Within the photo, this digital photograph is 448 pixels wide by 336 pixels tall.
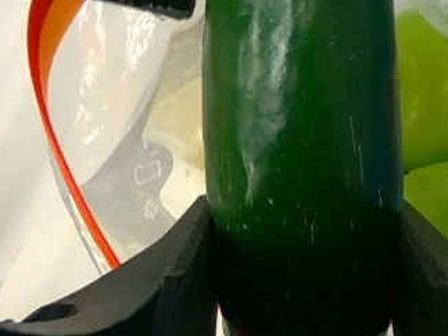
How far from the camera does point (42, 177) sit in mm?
503

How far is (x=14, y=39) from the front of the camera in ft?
1.942

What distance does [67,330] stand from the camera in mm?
66

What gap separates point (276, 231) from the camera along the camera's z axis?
0.110 m

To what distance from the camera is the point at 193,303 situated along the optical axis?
103 millimetres

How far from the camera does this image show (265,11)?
10.1 centimetres

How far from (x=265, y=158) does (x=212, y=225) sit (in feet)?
0.084

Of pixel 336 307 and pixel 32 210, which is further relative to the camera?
pixel 32 210

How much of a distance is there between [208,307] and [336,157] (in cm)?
4.2

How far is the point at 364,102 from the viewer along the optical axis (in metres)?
0.104

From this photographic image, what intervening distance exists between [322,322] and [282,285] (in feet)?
0.040

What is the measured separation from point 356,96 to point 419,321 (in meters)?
0.044

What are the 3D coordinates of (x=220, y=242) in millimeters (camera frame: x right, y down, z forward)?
(-1, 16, 123)

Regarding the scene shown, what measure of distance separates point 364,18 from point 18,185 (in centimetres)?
46.8

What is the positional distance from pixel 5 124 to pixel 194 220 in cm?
47.5

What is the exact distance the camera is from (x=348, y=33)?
101 mm

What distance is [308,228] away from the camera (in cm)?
10.8

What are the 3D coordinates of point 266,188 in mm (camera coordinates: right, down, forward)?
(9, 4, 108)

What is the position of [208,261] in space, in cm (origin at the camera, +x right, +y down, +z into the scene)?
(-0.3, 2.0, 11.8)
